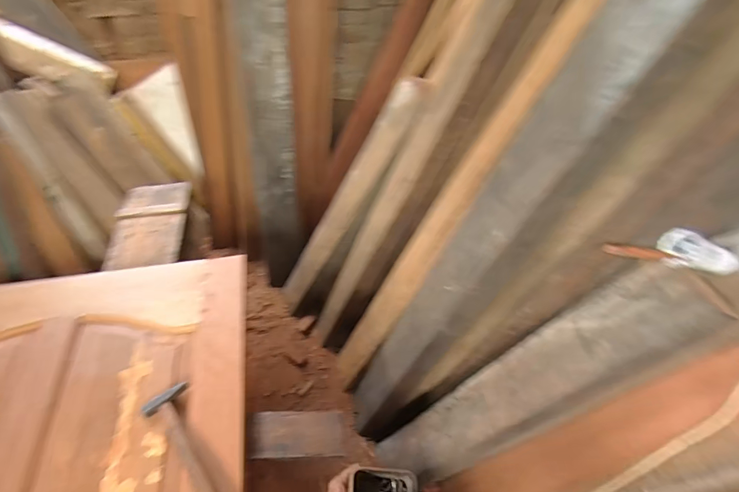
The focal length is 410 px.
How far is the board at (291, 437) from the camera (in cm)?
77.7
